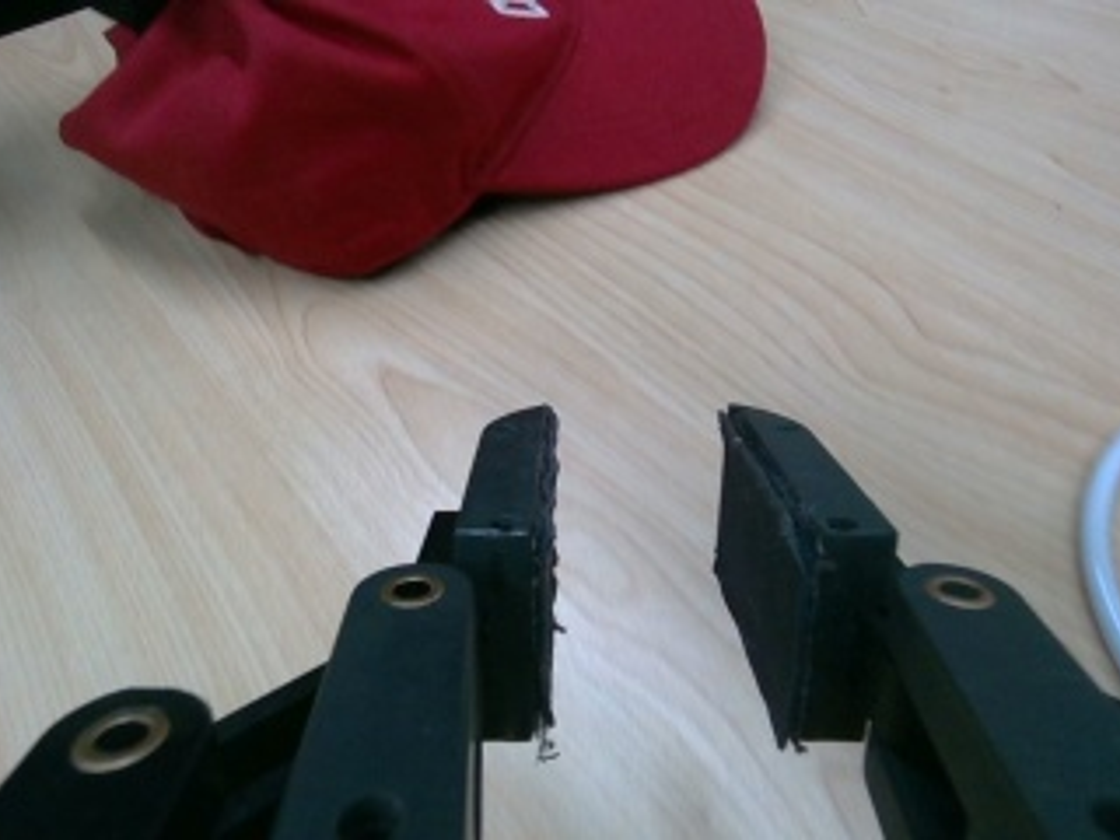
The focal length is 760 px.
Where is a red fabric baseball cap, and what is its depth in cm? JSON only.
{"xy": [320, 120], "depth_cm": 22.2}
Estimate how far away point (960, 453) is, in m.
0.19
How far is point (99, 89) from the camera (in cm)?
22.8
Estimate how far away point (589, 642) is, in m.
0.17
